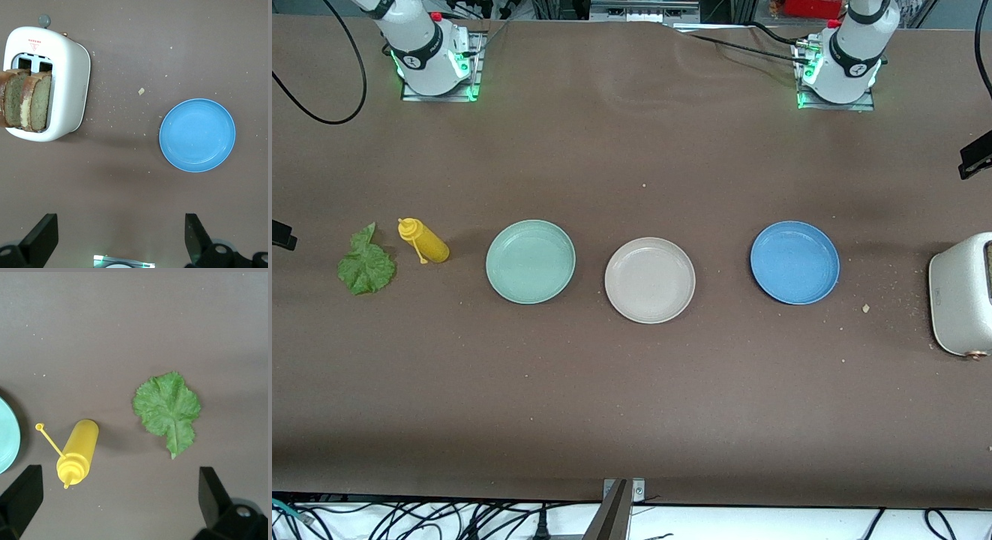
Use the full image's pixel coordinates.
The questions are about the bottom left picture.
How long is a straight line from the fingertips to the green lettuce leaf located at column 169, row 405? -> 0.340 m
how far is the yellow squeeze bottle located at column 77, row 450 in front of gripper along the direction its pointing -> 0.225 m
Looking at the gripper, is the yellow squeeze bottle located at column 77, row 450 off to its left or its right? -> left
